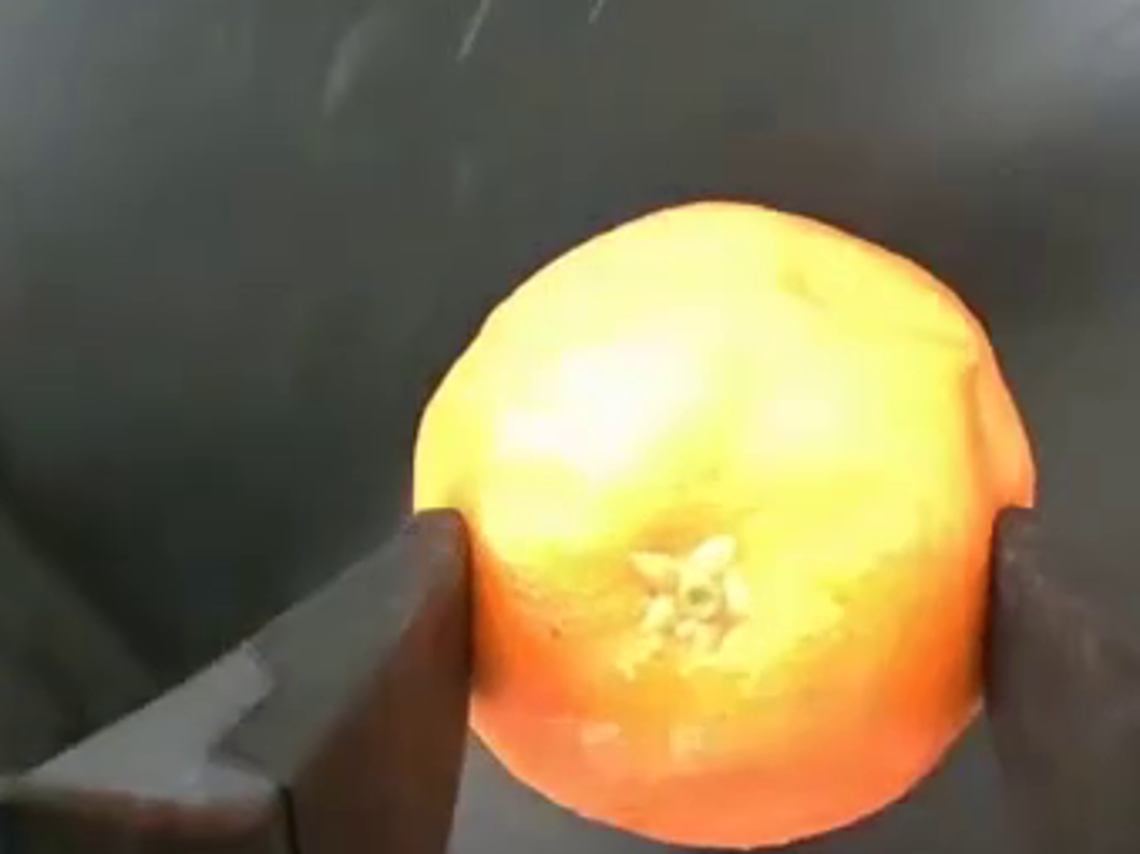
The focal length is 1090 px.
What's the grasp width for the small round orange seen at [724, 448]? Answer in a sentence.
Edge to edge, the small round orange seen at [724, 448] spans 5.5 cm.
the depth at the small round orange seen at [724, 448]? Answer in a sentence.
The camera is separated from the small round orange seen at [724, 448] by 9.0 cm.
